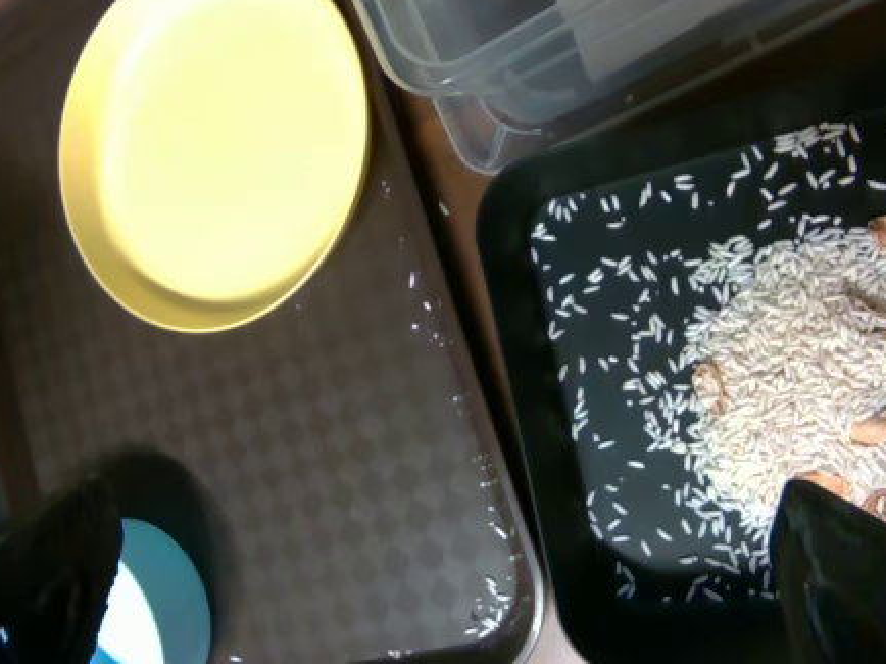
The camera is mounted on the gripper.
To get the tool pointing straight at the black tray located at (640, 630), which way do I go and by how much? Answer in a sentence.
Getting the TCP in line with the black tray located at (640, 630) takes 7.7 cm right and 15.1 cm down.

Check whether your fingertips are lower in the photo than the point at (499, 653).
No.

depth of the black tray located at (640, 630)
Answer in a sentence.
The black tray located at (640, 630) has a depth from the camera of 25.2 cm.

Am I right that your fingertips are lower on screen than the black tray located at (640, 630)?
No.

